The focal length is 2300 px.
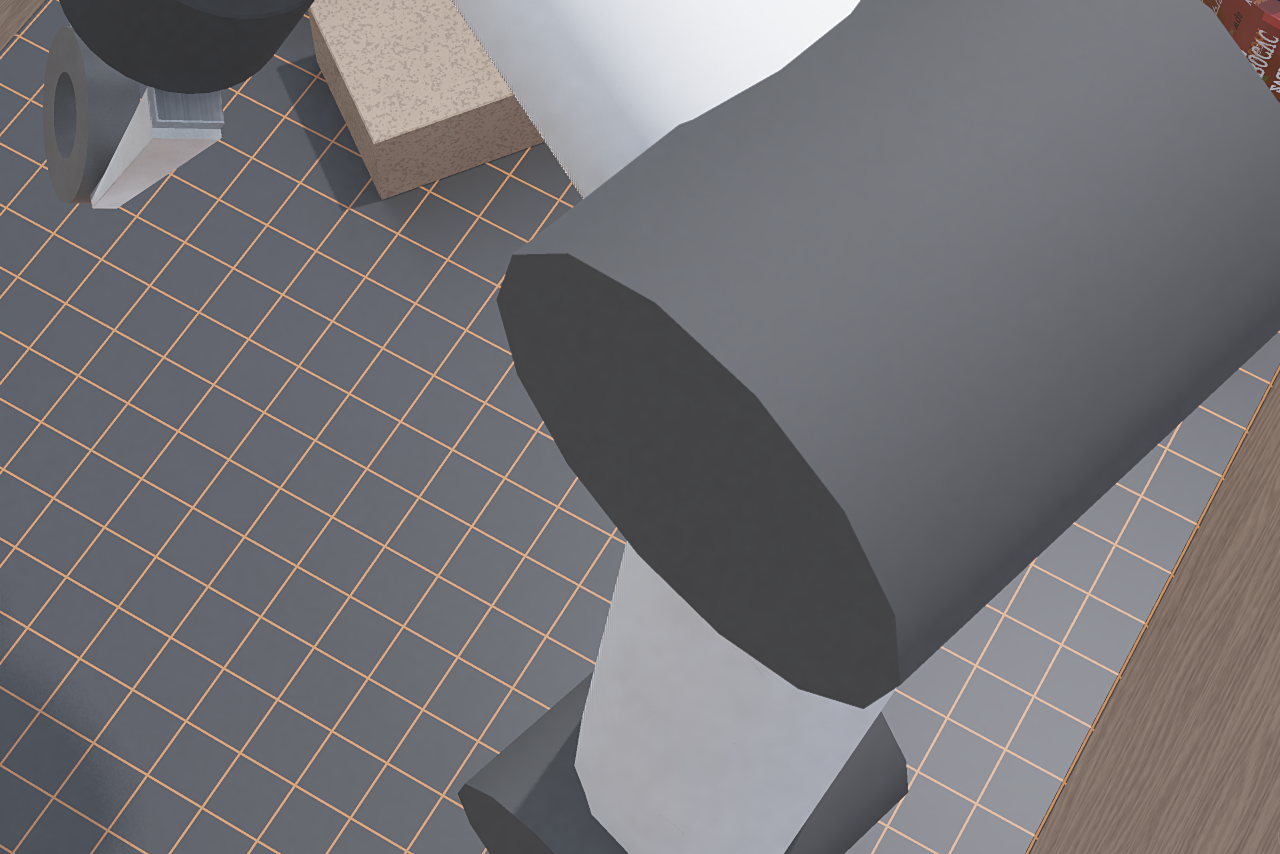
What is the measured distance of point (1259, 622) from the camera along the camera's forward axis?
72.39 inches

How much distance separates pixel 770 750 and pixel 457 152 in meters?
0.57

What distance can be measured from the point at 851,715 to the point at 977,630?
0.45 meters

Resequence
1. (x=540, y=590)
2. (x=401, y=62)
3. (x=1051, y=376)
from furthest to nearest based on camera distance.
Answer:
(x=401, y=62) > (x=540, y=590) > (x=1051, y=376)

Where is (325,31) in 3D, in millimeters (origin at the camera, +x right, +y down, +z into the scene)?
(-153, -192, 1120)

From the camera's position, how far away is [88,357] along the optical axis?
1092 mm

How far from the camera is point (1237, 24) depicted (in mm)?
1064

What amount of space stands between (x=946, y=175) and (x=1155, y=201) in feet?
0.13

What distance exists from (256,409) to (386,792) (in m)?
0.20

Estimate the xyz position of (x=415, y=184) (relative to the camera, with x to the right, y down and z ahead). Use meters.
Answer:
(-0.111, -0.120, 1.136)

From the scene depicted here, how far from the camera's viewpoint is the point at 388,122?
3.597ft

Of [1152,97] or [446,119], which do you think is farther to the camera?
[446,119]

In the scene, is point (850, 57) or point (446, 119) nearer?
point (850, 57)

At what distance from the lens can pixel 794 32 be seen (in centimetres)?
44.3

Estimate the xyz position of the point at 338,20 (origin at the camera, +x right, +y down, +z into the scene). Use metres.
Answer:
(-0.147, -0.198, 1.123)

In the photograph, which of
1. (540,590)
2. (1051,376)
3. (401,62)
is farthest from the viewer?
(401,62)

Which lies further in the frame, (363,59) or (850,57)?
(363,59)

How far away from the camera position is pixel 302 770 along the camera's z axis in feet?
3.28

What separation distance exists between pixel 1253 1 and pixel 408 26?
0.40m

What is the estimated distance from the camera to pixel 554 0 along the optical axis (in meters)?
0.47

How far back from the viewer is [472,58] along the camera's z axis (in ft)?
3.66

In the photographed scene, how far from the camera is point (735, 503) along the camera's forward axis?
16.75 inches

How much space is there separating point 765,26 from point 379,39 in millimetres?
700
